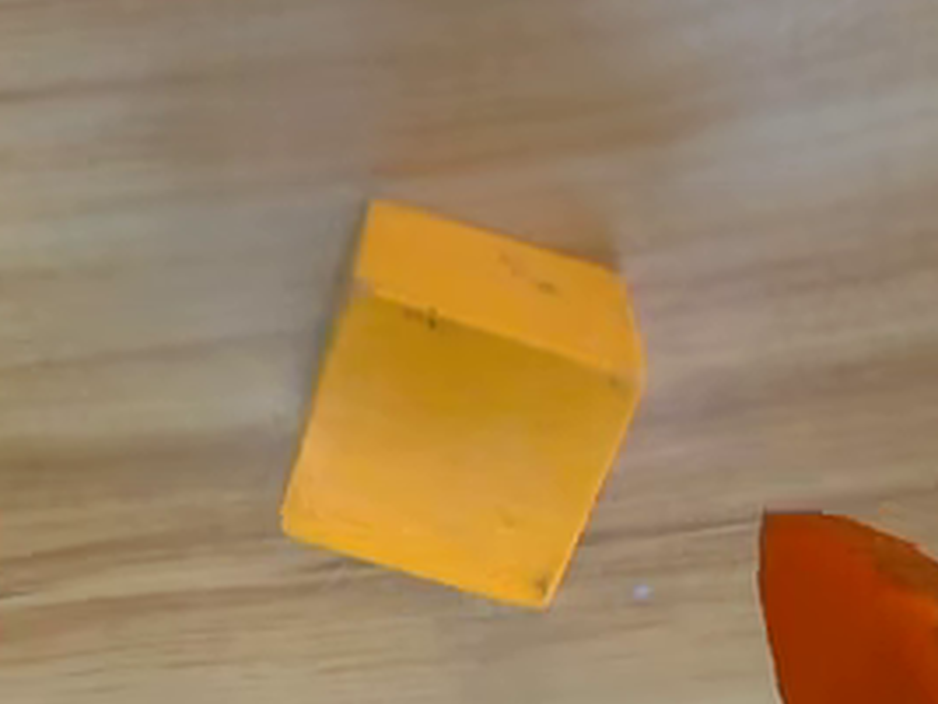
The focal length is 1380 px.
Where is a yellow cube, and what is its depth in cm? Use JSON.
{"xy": [484, 369], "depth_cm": 17.7}
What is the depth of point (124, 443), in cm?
23.2
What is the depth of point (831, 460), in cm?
22.1
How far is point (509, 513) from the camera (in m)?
0.19
